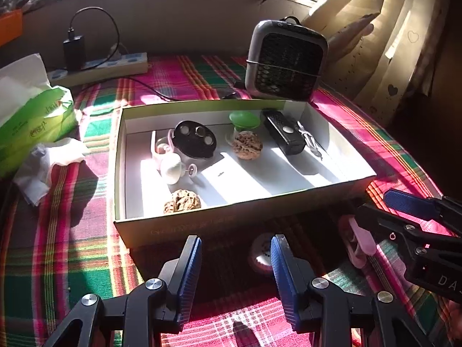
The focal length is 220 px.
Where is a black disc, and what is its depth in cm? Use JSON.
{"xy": [196, 139], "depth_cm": 21.6}
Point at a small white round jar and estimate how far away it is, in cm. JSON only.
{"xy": [262, 253], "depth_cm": 14.6}
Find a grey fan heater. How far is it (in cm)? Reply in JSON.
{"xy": [286, 58], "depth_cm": 28.2}
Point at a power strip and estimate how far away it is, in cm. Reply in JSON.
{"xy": [99, 67], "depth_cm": 32.0}
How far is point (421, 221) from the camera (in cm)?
21.9
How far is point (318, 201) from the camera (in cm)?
19.2
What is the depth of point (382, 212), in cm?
13.3
